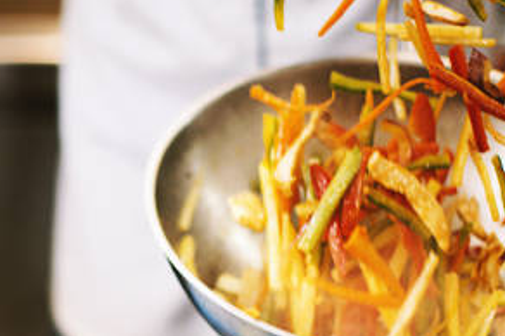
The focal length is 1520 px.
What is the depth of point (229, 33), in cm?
136.7
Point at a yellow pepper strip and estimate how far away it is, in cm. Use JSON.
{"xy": [272, 229], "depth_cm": 100.1}
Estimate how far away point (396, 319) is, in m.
0.989
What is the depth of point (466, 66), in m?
0.947
